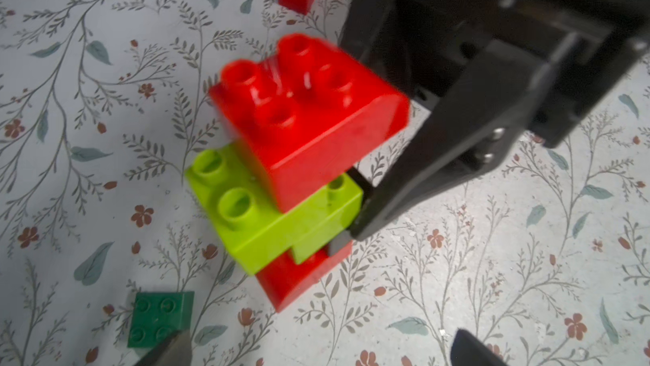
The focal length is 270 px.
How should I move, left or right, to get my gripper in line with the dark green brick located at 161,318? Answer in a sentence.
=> Relative to the end effector, the dark green brick located at 161,318 falls on the left.
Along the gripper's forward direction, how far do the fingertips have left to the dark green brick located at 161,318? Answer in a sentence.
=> Along the tool axis, the dark green brick located at 161,318 sits beyond the tool tip by 59mm.
